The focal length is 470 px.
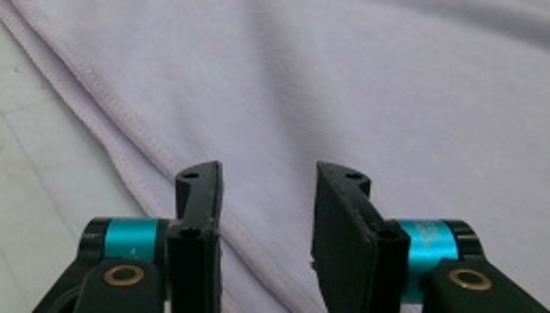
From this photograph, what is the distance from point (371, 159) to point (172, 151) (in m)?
0.08

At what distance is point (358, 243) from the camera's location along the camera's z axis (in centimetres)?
8.0

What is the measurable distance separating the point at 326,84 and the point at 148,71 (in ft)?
0.26

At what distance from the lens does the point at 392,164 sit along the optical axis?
197 mm

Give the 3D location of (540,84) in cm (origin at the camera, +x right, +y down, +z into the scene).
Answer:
(14.4, -3.9, 27.4)

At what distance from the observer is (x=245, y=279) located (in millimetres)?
143

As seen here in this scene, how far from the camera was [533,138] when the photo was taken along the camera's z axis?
0.775 ft

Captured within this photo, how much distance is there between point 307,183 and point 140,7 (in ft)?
0.41

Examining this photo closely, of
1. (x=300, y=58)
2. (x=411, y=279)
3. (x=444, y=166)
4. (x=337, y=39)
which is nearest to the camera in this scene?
(x=411, y=279)

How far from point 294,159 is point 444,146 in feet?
0.24

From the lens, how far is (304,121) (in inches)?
7.85

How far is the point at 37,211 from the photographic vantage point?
5.40 inches

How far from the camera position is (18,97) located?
16.6 centimetres

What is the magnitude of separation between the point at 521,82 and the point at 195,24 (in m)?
0.18

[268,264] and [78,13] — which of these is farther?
[78,13]

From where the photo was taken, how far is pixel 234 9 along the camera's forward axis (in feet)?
0.80

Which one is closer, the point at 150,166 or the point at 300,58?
the point at 150,166

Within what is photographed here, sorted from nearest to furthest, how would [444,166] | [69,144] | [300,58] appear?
[69,144]
[444,166]
[300,58]

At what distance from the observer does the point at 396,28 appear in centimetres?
27.4

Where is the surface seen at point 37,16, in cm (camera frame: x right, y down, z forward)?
(-10.6, -6.3, 19.9)

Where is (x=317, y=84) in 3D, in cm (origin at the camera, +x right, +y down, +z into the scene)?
(1.9, -3.2, 21.6)

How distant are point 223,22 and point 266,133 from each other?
77 mm

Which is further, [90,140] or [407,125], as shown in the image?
[407,125]
